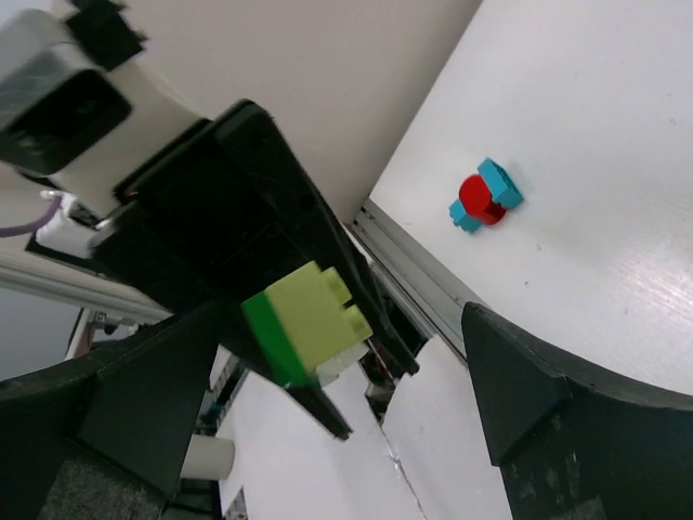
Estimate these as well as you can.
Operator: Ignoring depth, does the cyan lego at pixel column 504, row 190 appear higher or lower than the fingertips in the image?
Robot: Higher.
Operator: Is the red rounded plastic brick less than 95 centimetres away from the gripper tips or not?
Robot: Yep.
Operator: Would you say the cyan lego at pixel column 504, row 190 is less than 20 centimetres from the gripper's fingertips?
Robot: Nope.
